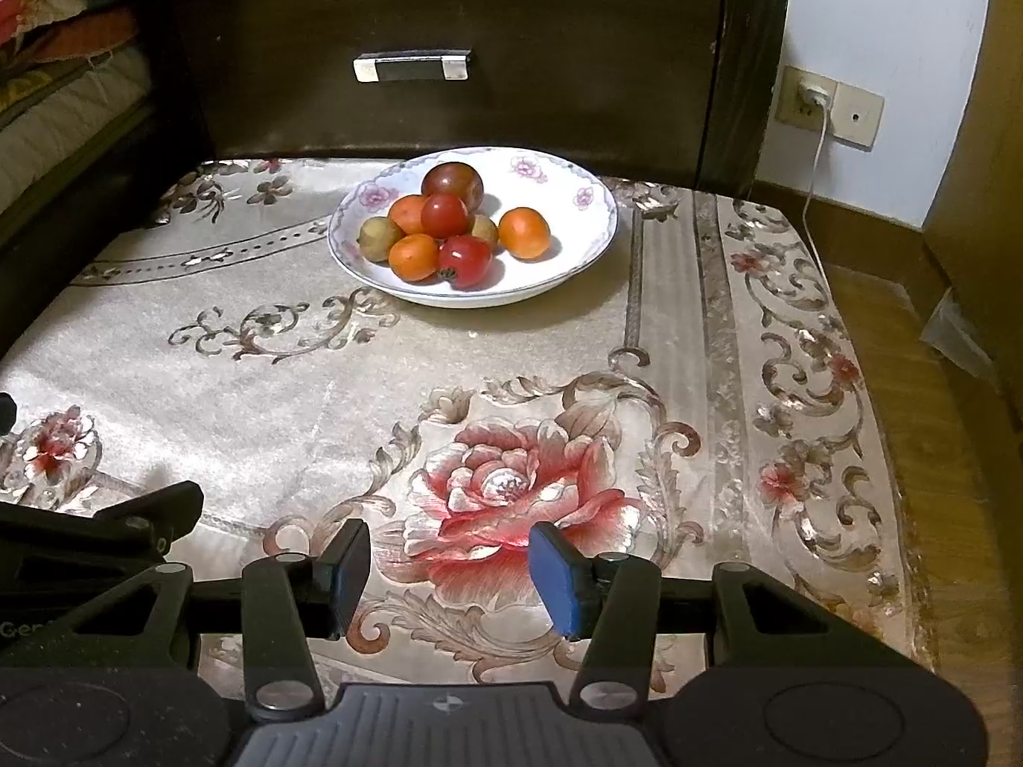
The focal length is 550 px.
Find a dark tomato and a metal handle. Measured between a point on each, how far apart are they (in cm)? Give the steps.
Dark tomato: at (466, 256), depth ≈ 30.3 cm
Metal handle: at (403, 65), depth ≈ 35.7 cm
Gap across the image ≈ 17.5 cm
Depth gap = 35.7 - 30.3 = 5.4 cm
Distance = sqrt(gap across the image^2 + depth gap^2) = sqrt(17.5^2 + 5.4^2) = 18.3 cm
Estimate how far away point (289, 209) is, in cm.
41.3
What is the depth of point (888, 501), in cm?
20.3
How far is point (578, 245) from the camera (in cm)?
32.4
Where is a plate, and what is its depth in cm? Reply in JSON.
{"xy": [578, 205], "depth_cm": 34.5}
